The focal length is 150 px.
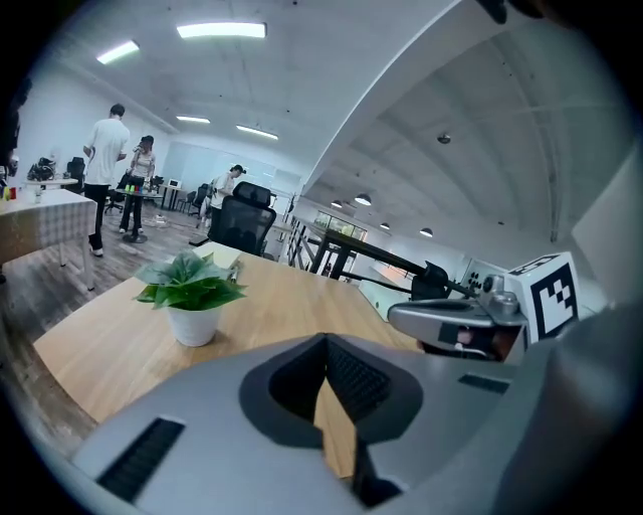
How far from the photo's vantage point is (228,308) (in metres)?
0.34

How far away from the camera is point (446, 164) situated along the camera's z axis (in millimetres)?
2716

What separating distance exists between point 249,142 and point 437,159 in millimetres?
5491

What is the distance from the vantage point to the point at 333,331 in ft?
1.37

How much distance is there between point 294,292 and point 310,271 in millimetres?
406

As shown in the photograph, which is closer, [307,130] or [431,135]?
[431,135]

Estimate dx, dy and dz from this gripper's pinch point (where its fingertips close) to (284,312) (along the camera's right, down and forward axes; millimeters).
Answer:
(-114, 104, 317)

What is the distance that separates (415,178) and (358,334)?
527.6 cm

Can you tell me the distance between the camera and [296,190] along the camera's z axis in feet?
16.59

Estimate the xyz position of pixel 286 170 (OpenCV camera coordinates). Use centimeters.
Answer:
(-116.6, -303.9, 470.1)

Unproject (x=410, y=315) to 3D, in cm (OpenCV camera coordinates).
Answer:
(9.6, 6.1, 14.4)

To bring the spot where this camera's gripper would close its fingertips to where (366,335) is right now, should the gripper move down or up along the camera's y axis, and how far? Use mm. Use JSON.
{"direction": "down", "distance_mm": 195}

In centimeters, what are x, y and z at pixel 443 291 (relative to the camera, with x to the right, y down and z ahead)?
(109.9, 28.9, 112.6)

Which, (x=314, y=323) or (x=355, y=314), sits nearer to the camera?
(x=314, y=323)

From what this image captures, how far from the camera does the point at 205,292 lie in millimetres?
189

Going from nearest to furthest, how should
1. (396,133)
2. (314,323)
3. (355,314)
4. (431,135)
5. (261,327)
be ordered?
(261,327) < (314,323) < (355,314) < (431,135) < (396,133)

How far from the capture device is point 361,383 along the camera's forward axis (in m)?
0.07

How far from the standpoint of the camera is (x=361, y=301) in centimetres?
71.4

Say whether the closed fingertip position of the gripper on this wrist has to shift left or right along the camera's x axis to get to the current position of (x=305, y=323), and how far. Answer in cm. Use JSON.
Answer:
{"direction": "left", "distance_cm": 5.1}

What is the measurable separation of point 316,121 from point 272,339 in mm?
4668

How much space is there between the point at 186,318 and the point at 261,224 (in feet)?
4.28

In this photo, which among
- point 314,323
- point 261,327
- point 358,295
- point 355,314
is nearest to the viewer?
point 261,327

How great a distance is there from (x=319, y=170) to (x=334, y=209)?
3.51 metres

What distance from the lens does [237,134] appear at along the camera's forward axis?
3.73 meters

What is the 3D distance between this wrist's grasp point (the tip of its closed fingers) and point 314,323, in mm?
349

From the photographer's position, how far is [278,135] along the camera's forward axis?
4.04 meters

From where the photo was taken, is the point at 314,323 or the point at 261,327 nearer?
the point at 261,327
